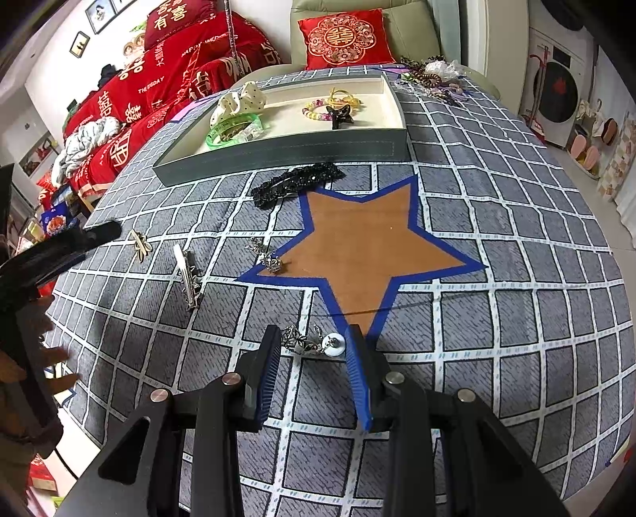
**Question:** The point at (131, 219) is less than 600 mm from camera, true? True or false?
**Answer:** True

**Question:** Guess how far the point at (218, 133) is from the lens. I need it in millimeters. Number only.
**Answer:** 287

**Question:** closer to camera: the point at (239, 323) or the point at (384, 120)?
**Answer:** point at (239, 323)

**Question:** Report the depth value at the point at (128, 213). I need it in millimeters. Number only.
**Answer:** 262

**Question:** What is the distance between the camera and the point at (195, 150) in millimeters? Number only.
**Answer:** 298

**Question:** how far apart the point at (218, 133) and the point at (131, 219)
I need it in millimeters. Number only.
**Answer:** 168

